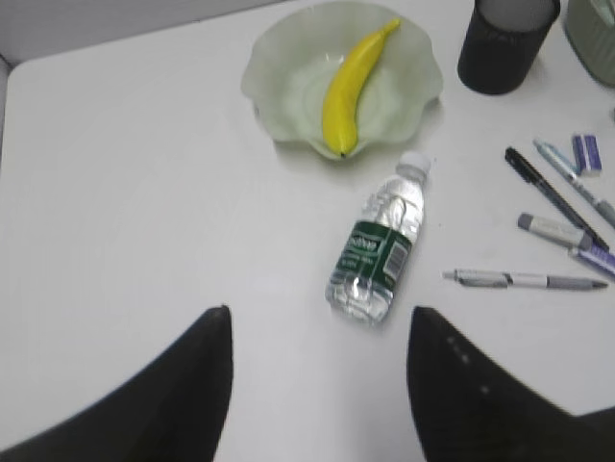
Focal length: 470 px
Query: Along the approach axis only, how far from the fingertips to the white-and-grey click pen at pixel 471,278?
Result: 314mm.
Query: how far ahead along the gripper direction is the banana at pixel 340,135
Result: 388mm.
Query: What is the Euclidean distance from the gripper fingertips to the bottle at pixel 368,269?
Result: 315mm.
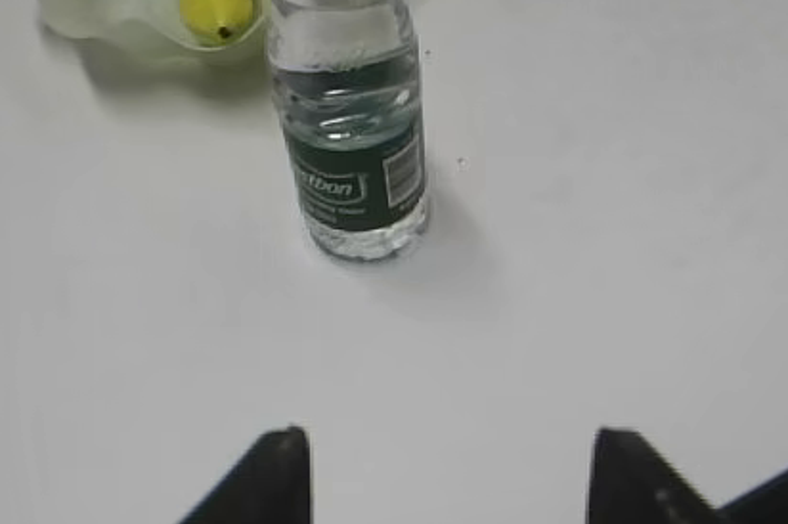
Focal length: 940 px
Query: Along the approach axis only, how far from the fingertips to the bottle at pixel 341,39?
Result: 232mm.
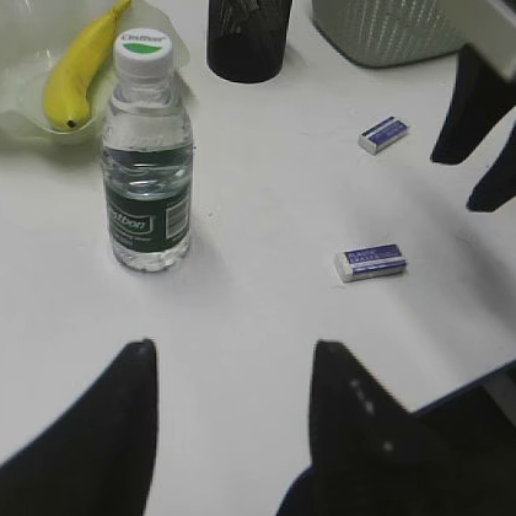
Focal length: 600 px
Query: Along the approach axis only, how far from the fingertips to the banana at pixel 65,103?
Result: 362mm.
